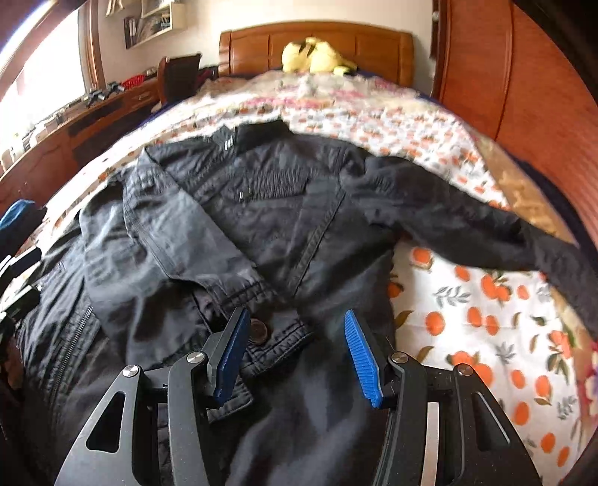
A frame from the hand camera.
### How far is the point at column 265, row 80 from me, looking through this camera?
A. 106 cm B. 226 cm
A

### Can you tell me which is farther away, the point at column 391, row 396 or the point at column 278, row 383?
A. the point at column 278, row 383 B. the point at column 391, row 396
A

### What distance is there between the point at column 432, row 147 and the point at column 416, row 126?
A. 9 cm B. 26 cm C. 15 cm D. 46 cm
C

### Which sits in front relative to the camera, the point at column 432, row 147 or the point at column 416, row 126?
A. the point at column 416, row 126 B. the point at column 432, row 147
B

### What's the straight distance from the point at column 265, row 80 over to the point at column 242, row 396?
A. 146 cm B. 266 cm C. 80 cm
A

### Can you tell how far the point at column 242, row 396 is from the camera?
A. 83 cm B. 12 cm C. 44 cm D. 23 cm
B

